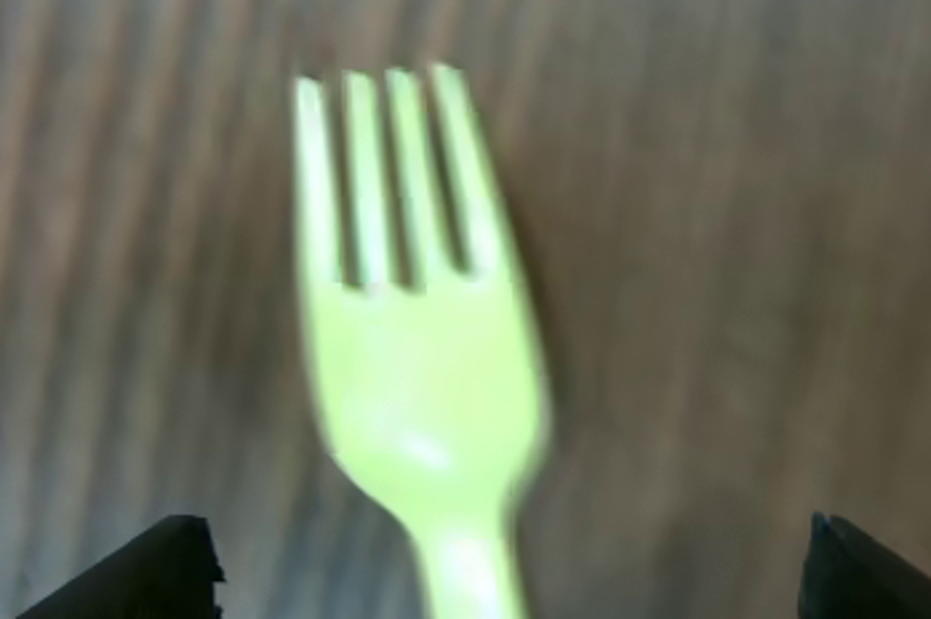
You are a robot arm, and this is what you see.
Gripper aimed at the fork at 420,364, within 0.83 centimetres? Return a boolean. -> False
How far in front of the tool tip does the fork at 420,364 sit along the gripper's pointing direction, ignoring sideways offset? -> Approximately 0.5 inches.
